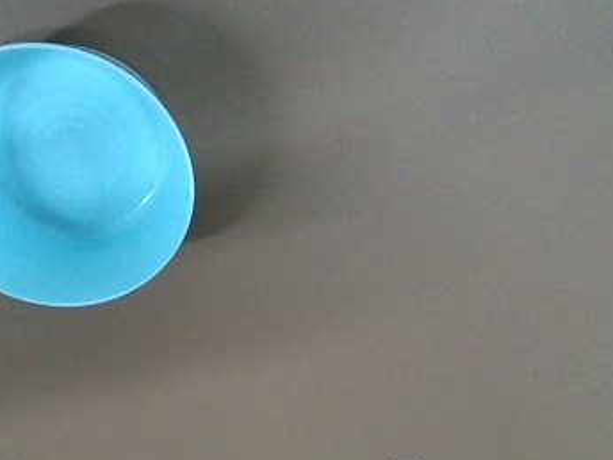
Along the viewing direction, how far away is the blue bowl @ (47, 177)?
a) 46.3 centimeters
b) 66.2 centimeters
c) 94.6 centimeters
d) 32.4 centimeters

d

the depth at the point at (449, 312)?
a) 8.0 centimeters
b) 17.4 centimeters
c) 37.8 centimeters
d) 82.0 centimeters

c

Which is at less depth: the point at (597, 361) or the point at (4, 81)?
a) the point at (597, 361)
b) the point at (4, 81)

b

What's the camera depth reading for the point at (177, 45)?
a) 14.7 centimeters
b) 29.7 centimeters
c) 10.3 centimeters
d) 20.9 centimeters

b

depth of the point at (314, 177)
a) 33.3 centimeters
b) 19.9 centimeters

a

Let me know the depth of the point at (401, 316).
a) 23.8 centimeters
b) 37.6 centimeters

b

For this image, determine the depth of the point at (118, 366).
a) 160.7 centimeters
b) 37.8 centimeters
c) 77.9 centimeters

b

What's the 3D distance the point at (597, 361) to the point at (177, 45)?
a) 28.6 centimeters
b) 15.8 centimeters

a

